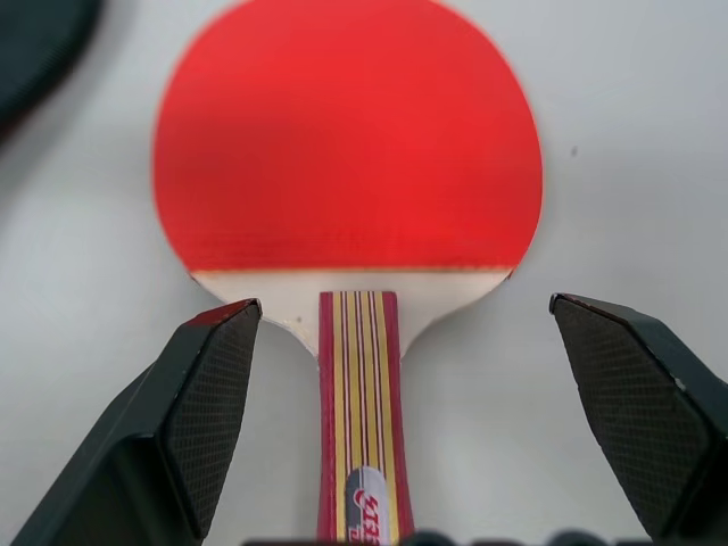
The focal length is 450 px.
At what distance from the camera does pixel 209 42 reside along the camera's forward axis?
159 mm

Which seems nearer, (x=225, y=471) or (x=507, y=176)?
(x=225, y=471)

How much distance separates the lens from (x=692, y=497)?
0.06 meters

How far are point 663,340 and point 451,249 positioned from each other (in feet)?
0.28

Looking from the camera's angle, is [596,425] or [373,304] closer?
[596,425]

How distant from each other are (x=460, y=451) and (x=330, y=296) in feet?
0.22

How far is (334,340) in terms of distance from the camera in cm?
13.5

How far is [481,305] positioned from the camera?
16.7 cm

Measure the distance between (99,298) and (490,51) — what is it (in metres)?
0.17

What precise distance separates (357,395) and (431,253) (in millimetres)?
54

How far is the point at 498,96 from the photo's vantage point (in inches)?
6.69

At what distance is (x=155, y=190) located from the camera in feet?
0.48

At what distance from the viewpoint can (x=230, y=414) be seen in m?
0.08

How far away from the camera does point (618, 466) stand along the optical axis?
3.11 inches

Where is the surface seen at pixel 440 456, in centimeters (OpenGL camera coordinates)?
(2.7, -6.2, -14.8)

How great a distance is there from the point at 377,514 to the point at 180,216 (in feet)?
0.35

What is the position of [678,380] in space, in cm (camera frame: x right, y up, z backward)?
(4.7, -1.6, -6.5)

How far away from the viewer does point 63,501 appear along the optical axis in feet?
0.17

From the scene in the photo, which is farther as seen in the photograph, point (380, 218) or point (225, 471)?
point (380, 218)

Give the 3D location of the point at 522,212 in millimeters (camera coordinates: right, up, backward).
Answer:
(58, 21, -159)

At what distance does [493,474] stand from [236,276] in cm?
10.5
